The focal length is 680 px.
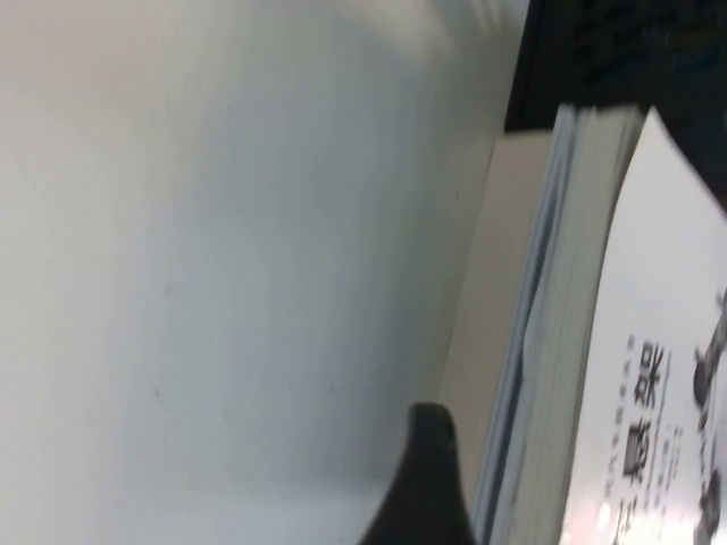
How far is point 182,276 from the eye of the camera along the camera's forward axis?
20.6 cm

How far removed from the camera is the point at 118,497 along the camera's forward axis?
7.48 inches

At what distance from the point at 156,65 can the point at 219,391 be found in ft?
0.33

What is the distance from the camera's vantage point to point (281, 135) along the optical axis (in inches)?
9.27

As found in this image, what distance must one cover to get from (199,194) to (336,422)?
0.10 meters

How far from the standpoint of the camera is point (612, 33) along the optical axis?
0.29 m

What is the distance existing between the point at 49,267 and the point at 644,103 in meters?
0.23

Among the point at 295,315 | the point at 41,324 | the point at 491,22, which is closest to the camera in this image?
the point at 41,324

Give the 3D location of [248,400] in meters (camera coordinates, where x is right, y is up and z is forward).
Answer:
(-0.036, -0.039, 0.225)

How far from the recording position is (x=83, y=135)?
0.595 ft

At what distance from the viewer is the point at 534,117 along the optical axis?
0.990ft

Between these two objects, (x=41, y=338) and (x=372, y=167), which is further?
(x=372, y=167)

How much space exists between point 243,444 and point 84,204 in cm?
9.1

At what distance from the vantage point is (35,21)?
16.9 cm

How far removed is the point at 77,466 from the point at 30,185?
73mm

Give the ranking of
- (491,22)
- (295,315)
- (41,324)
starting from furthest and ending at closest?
(491,22)
(295,315)
(41,324)

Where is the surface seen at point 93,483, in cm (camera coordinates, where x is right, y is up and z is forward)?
(-7.1, -5.4, 18.4)

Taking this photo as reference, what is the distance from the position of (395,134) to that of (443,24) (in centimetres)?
6.4

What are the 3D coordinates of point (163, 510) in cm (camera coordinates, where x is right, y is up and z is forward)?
(-5.7, -6.7, 20.1)

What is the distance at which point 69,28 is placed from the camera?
0.18m

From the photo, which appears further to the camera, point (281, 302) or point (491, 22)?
point (491, 22)

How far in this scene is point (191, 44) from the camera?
0.671 ft

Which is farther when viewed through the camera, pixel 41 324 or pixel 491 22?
pixel 491 22
